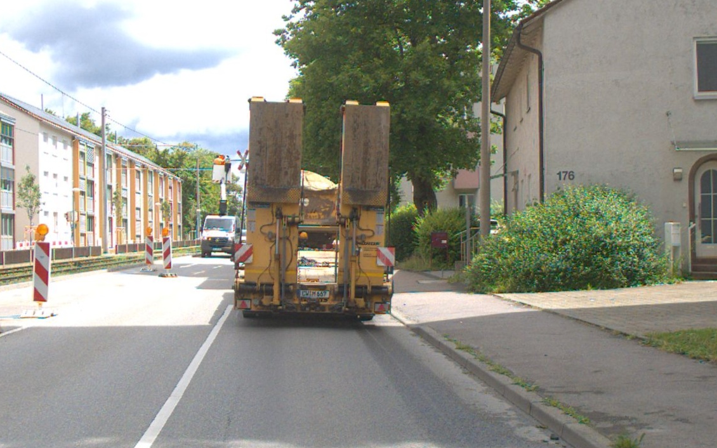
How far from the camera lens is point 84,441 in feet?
24.3

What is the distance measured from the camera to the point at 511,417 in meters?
8.81

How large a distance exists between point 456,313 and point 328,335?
3837mm

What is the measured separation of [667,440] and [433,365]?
501 centimetres

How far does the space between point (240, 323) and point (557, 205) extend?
9408 mm

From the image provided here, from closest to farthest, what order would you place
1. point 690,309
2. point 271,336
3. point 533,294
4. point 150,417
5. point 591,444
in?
point 591,444 → point 150,417 → point 271,336 → point 690,309 → point 533,294

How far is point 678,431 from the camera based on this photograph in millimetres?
7449

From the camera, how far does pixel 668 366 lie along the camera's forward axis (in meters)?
10.6

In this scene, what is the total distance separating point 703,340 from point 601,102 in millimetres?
13411

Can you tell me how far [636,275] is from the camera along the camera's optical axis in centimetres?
2294

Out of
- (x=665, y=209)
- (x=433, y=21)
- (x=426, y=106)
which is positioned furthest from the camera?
(x=433, y=21)

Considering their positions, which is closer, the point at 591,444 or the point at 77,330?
the point at 591,444

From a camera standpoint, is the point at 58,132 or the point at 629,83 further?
the point at 58,132

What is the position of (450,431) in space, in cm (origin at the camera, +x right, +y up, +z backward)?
(73, -157, -818)

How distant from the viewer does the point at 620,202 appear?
2334 centimetres

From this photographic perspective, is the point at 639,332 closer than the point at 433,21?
Yes

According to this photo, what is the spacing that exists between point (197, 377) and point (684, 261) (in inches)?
639

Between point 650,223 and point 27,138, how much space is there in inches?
2149

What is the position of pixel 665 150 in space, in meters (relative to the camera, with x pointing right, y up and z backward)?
(7.10, 1.63, -24.16)

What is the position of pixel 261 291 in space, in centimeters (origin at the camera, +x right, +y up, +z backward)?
(-152, -100, -1581)

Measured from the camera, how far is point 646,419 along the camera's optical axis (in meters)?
7.84

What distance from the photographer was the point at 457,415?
8779mm

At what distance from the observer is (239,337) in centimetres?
1495
